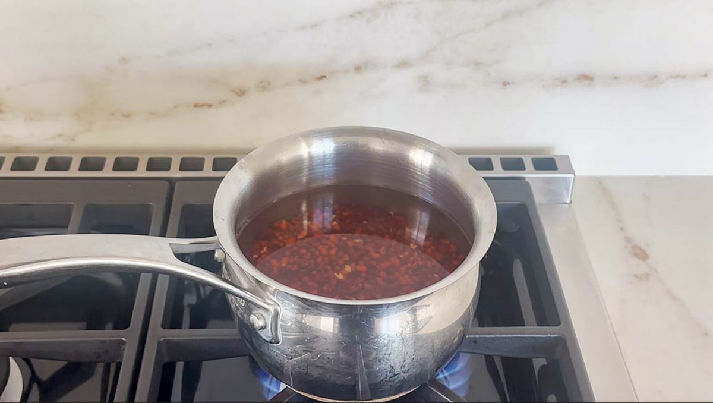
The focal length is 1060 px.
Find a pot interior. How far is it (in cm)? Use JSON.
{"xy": [350, 170], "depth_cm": 71.6}
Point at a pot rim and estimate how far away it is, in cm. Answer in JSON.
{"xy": [450, 158], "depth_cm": 68.9}
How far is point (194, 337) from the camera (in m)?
0.66
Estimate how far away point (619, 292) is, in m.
0.74
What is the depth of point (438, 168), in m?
0.69
